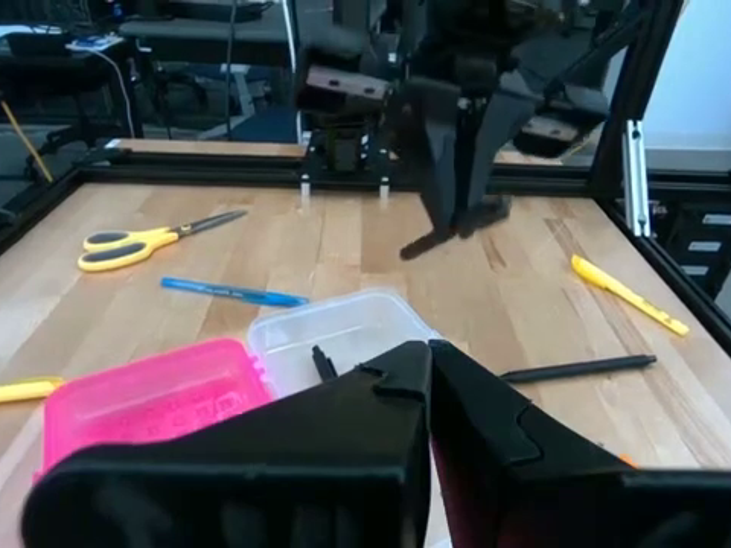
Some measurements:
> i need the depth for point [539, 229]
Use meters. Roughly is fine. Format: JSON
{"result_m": 0.61}
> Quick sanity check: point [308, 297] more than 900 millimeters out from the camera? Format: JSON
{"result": false}
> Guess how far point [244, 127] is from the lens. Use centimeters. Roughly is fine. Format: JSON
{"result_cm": 193}
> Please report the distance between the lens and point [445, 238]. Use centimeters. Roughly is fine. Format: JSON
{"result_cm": 26}
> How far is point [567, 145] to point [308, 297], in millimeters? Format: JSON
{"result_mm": 266}
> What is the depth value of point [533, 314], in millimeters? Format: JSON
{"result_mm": 465}
